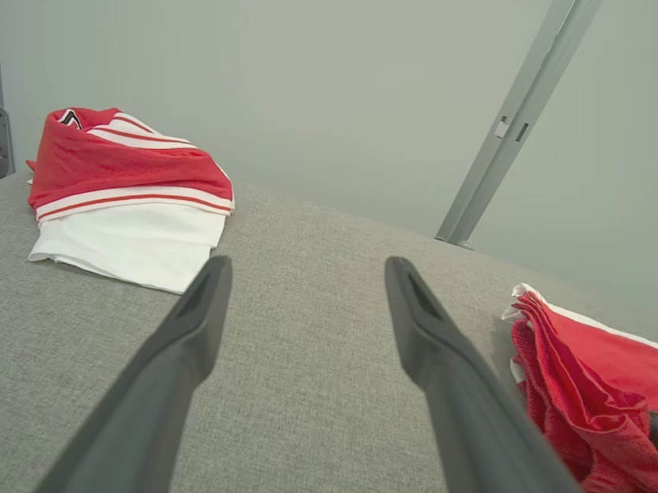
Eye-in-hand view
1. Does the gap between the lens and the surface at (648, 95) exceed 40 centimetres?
yes
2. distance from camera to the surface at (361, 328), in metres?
0.286 metres
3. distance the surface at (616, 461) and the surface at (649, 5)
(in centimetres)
69.0 centimetres
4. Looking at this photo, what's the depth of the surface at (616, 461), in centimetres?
20.4 centimetres
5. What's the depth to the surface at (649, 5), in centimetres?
58.4 centimetres
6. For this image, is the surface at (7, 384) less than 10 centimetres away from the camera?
no
